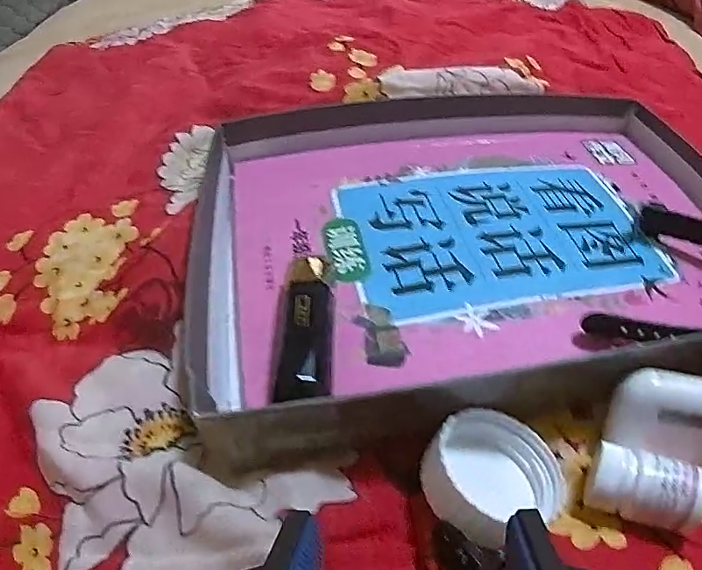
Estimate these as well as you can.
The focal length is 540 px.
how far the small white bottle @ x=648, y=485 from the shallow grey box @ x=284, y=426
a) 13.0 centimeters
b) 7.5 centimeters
a
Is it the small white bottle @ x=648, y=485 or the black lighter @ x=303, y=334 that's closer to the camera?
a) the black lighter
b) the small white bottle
b
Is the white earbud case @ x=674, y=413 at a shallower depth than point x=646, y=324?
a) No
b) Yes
b
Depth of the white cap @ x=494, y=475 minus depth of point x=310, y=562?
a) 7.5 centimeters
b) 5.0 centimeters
a
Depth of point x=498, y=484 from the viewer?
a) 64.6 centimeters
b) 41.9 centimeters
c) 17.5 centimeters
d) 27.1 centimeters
c
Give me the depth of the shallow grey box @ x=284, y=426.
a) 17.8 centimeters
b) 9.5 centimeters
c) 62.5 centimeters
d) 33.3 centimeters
a
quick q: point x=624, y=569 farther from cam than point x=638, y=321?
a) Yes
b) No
b
